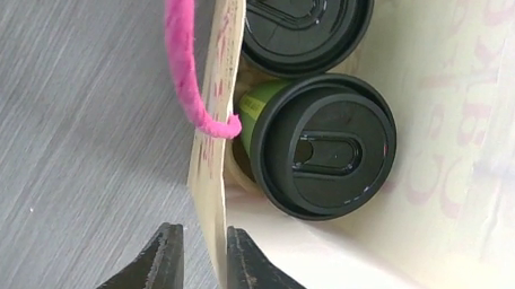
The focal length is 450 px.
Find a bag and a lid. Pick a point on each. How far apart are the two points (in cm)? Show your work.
Bag: at (467, 46), depth ≈ 21.5 cm
Lid: at (323, 139), depth ≈ 24.4 cm
Offset in the image plane ≈ 7.7 cm
Depth offset = 24.4 − 21.5 = 2.9 cm
Straight-line distance = √(offset in the image plane² + depth offset²) = √(7.7² + 2.9²) = 8.2 cm
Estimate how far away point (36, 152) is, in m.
0.38
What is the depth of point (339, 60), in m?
0.27
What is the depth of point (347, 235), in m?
0.29
